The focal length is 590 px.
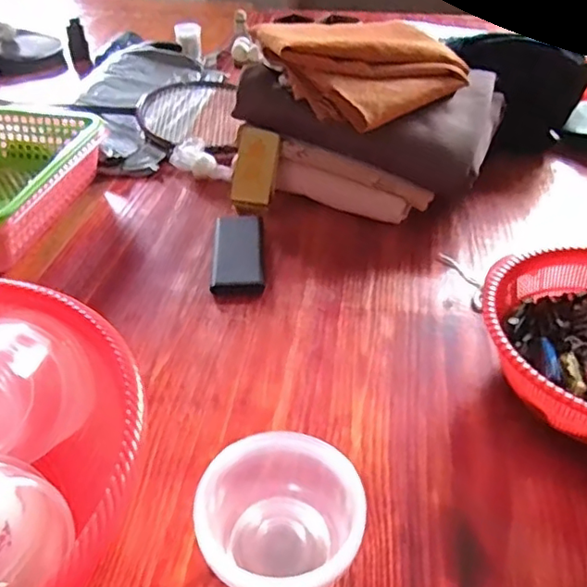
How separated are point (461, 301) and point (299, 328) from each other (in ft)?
0.643

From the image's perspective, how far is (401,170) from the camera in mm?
784

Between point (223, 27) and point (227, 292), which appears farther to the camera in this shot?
point (223, 27)

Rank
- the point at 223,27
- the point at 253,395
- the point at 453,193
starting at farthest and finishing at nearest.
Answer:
the point at 223,27 → the point at 453,193 → the point at 253,395

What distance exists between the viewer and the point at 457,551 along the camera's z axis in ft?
1.519

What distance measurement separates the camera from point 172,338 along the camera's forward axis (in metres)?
0.637

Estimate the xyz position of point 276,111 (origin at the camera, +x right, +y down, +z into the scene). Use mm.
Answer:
(-23, -245, 796)

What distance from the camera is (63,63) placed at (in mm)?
1300

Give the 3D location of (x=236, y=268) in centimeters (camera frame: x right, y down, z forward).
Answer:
(-6.9, -3.0, 71.4)

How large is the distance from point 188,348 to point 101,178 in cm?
40.6

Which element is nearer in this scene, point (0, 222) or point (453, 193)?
point (0, 222)

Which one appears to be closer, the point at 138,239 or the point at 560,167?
the point at 138,239

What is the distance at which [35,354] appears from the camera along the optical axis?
19.04 inches

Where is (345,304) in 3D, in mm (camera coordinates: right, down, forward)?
(60, 12, 680)

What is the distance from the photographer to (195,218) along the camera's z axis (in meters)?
0.826

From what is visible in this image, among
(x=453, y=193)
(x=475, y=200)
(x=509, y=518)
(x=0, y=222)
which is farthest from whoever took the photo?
(x=475, y=200)

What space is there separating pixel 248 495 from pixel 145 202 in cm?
50.3

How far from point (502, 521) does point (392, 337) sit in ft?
0.719

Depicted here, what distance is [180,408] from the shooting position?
22.21 inches

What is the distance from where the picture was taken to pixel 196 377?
0.596 metres

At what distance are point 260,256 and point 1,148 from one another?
0.464 metres

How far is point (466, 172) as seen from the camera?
76.0 cm

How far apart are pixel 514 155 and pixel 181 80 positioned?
2.081 feet
